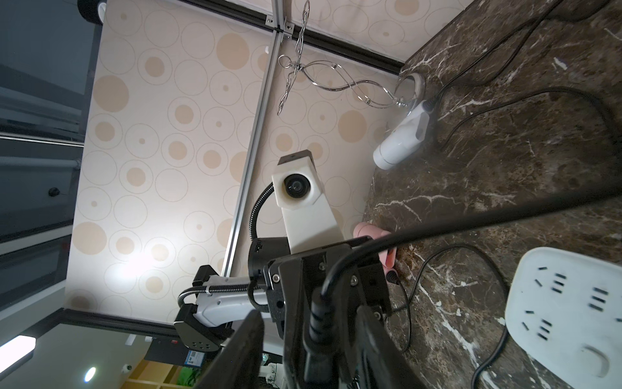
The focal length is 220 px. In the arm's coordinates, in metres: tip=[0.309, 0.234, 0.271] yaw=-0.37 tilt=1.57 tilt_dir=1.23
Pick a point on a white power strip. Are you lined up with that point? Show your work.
White power strip: at (564, 300)
Spot straight below the gripper: (317, 318)
Error right in the image: about -0.015 m, ignoring height (the point only appears right of the landing spot because of the viewpoint)
Error up in the image: about 0.068 m
Image right, in the arm's axes = (cos(yaw), sin(yaw)) = (cos(-0.37), sin(-0.37)) = (0.932, -0.362)
Image up, in the arm's axes = (-sin(yaw), cos(yaw)) = (0.362, 0.932)
Move = error right * image right + error up * image up = -0.015 * (0.932, -0.362) + 0.068 * (0.362, 0.932) = (0.011, 0.069) m
Target = tip + move = (0.309, 0.234) + (0.011, 0.069) = (0.320, 0.303) m
Length of the move = sqrt(0.011^2 + 0.069^2) = 0.070 m
Lined up (within 0.02 m)? 0.070 >= 0.02, so no
